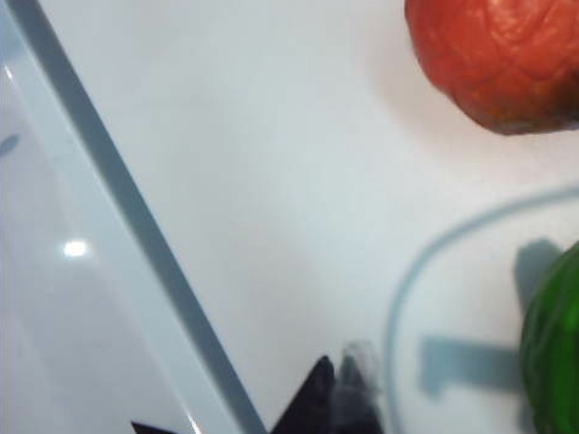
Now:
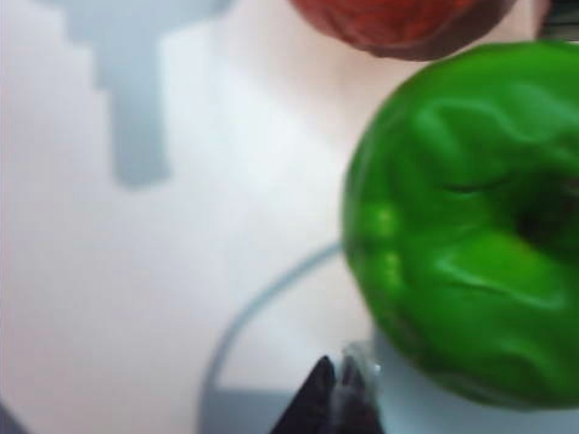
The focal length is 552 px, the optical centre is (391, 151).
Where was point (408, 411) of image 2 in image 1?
out of view
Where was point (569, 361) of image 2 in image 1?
out of view
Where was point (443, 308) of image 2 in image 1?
out of view
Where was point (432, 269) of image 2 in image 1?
out of view
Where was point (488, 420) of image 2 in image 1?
out of view
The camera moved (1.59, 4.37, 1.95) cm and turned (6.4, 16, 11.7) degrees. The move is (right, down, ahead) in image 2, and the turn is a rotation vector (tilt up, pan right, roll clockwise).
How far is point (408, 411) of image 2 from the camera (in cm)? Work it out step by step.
In image 1: out of view, so can't triangulate
Estimated depth ≈ 16.8 cm
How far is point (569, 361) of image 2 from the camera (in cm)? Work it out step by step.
In image 1: out of view, so can't triangulate
Estimated depth ≈ 9.8 cm
